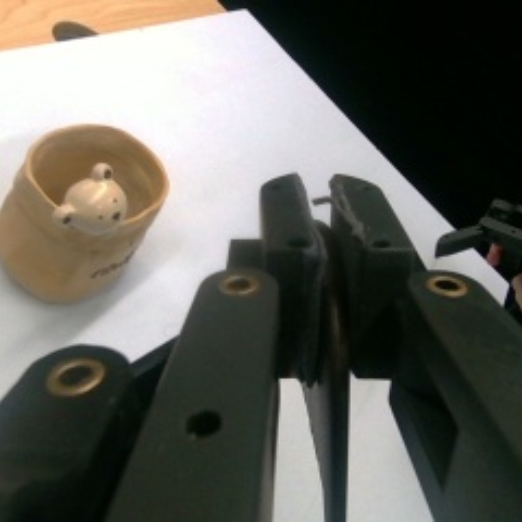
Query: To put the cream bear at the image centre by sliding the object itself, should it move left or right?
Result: Right
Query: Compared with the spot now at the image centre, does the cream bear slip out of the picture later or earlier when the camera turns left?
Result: Later
